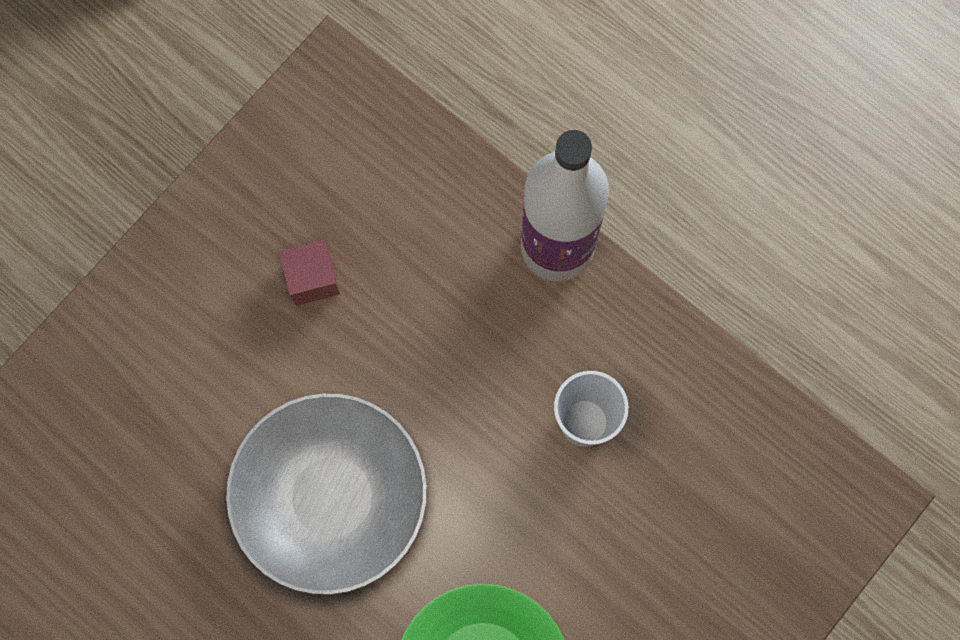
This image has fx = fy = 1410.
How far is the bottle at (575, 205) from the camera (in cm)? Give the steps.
Actual span ~ 7.2 cm
Endpoints: (524, 202), (605, 208)
Span in the image = sqrt((605 - 524)**2 + (208 - 202)**2) = 81 px
Depth = focal length * actual span / span in the image = 1410 * 7.2 / 81 = 125.3 cm
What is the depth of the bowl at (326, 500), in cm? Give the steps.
Actual span ~ 19.1 cm
Endpoints: (326, 394), (326, 593)
Span in the image = 593 - 394 = 199 px
Depth = focal length * actual span / span in the image = 1410 * 19.1 / 199 = 135.3 cm
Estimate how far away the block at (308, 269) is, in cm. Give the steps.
Actual span ~ 5.8 cm
Endpoints: (302, 245), (316, 300)
Span in the image = sqrt((316 - 302)**2 + (300 - 245)**2) = 57 px
Depth = focal length * actual span / span in the image = 1410 * 5.8 / 57 = 143.5 cm
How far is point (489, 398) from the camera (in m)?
1.422
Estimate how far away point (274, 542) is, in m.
1.376
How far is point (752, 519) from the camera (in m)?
1.393
